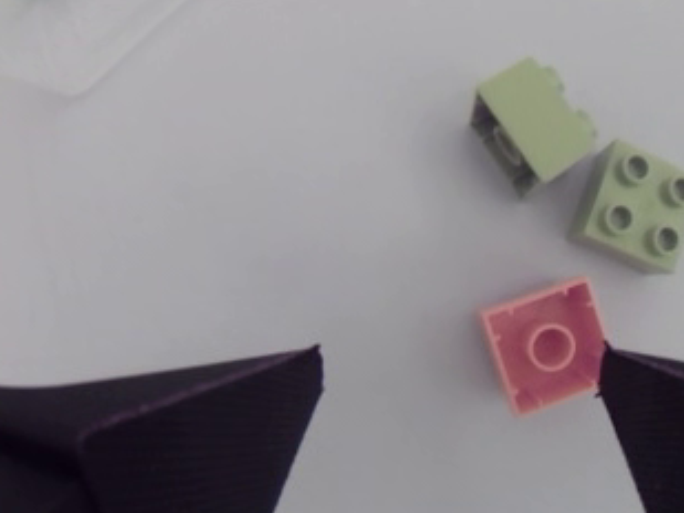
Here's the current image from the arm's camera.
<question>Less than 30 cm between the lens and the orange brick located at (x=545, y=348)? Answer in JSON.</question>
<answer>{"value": true}</answer>
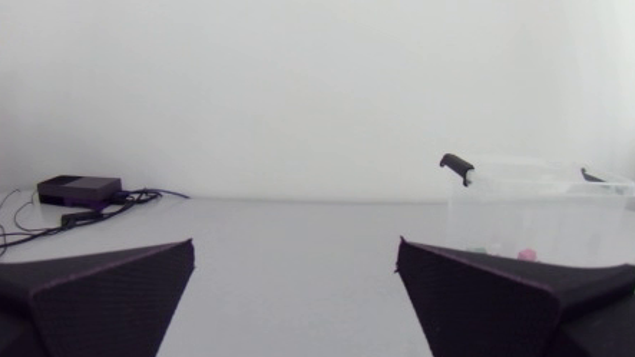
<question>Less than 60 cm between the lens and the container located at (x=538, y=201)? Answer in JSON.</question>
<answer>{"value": true}</answer>
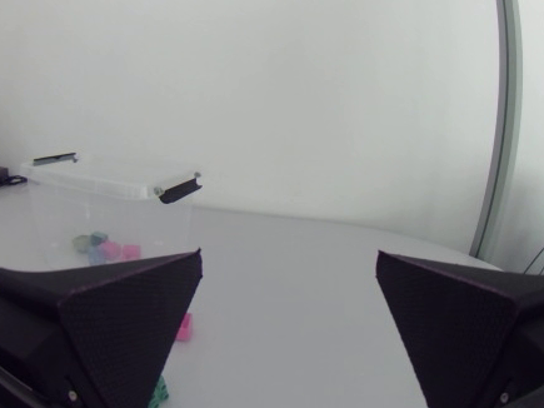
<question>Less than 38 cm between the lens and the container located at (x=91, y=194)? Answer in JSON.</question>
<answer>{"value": true}</answer>
